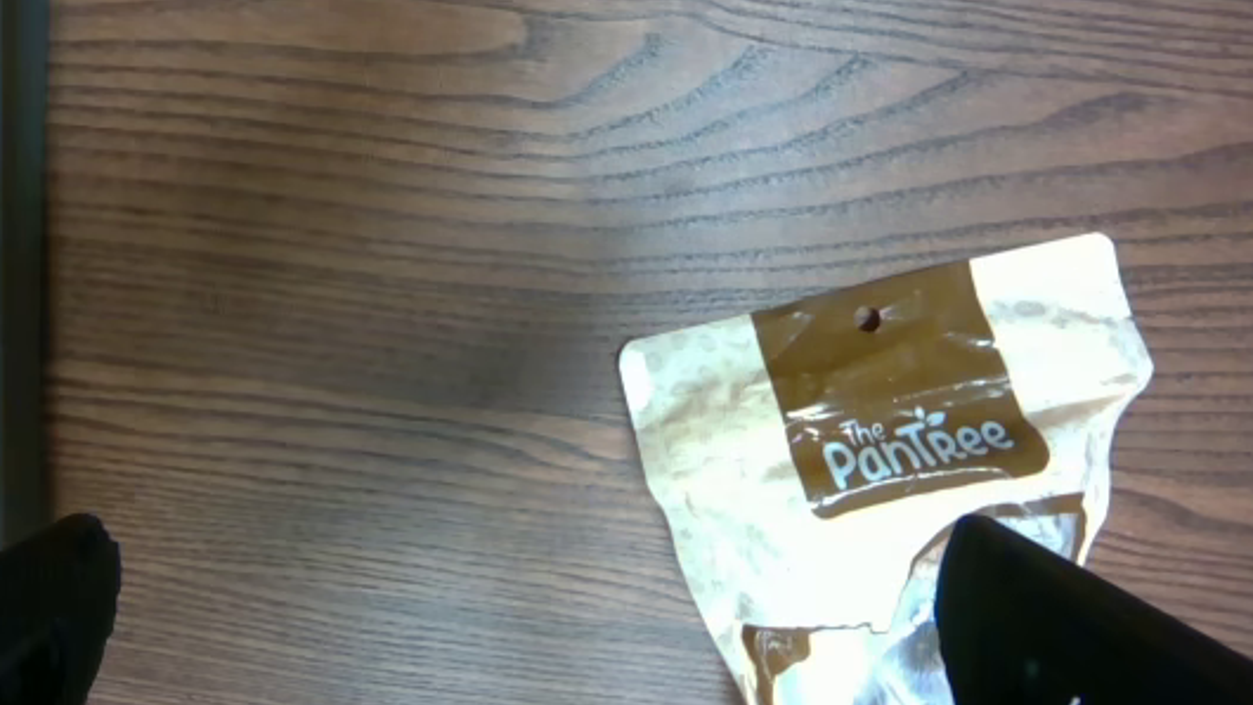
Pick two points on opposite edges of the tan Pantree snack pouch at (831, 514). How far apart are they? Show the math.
True size ≈ 14.6 cm
Endpoints: (677, 553), (1108, 446)
Size in pixels = √((1108 − 677)² + (553 − 446)²) = 444 px
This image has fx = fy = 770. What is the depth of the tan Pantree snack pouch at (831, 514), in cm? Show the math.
Depth = focal length × true size ÷ size in pixels = 770 × 14.6 ÷ 444 = 25.3 cm
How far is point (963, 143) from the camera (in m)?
0.235
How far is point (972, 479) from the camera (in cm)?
25.4
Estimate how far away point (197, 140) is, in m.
0.236
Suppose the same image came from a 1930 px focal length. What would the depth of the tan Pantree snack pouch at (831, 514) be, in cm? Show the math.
Depth = focal length × true size ÷ size in pixels = 1930 × 14.6 ÷ 444 = 63.5 cm
